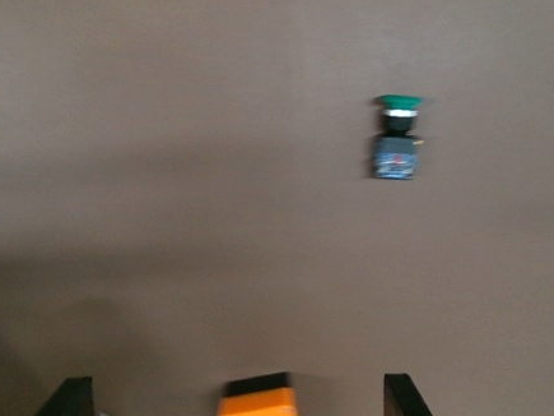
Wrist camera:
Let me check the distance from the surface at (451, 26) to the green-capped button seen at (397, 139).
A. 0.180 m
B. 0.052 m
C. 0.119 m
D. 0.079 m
C. 0.119 m
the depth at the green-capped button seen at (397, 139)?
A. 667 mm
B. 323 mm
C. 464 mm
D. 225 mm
C. 464 mm
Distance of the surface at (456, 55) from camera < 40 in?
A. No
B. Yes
B. Yes
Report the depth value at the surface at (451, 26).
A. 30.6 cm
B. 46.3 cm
B. 46.3 cm
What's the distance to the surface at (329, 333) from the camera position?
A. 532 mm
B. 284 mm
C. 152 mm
A. 532 mm
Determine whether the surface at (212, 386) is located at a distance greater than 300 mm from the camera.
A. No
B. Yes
B. Yes
